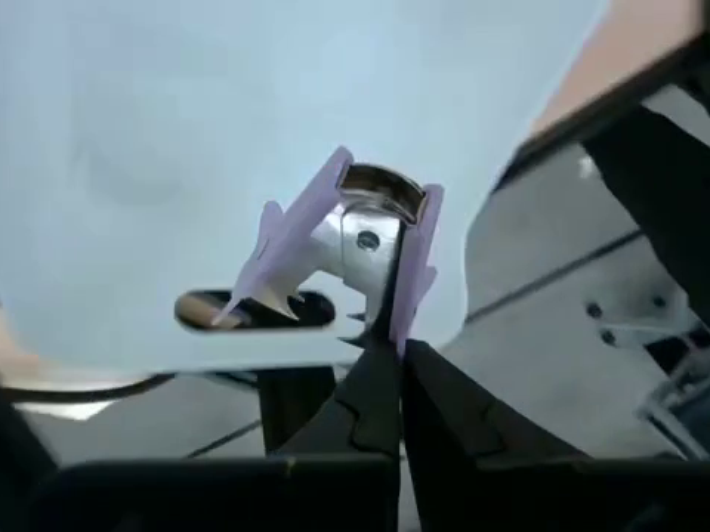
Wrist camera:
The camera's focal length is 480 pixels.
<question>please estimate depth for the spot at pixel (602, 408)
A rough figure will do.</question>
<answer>It's 1.99 meters away.</answer>
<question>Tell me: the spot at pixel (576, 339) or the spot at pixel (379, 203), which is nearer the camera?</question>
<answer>The nearer one is the spot at pixel (379, 203).</answer>
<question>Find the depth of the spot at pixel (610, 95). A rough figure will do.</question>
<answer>Close to 0.22 meters.</answer>
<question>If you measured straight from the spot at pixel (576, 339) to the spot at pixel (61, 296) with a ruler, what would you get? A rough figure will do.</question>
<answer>Straight line: 1.72 meters.</answer>
